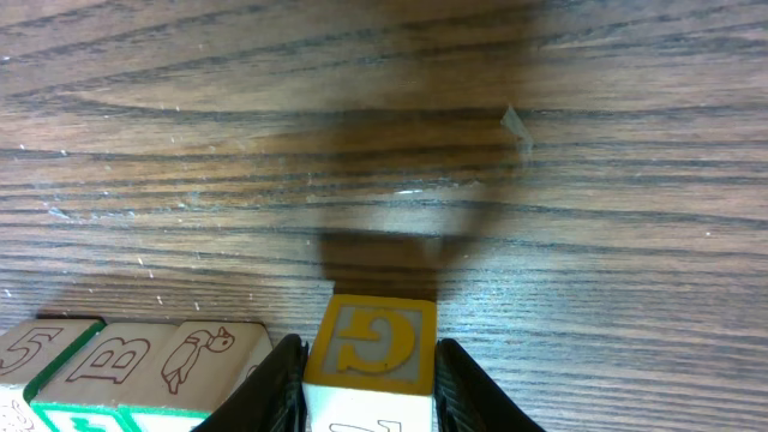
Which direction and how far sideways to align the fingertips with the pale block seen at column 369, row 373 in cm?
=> Left 0.2 centimeters
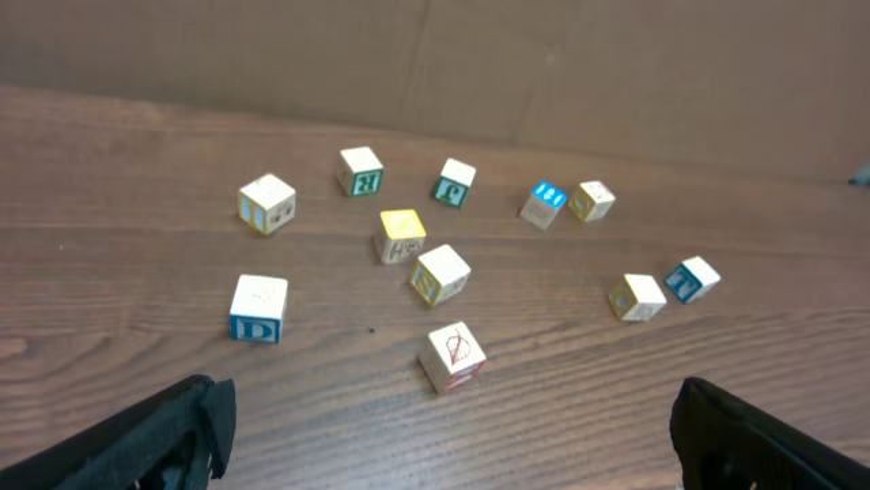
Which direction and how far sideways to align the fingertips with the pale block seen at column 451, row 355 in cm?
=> Right 1.0 centimeters
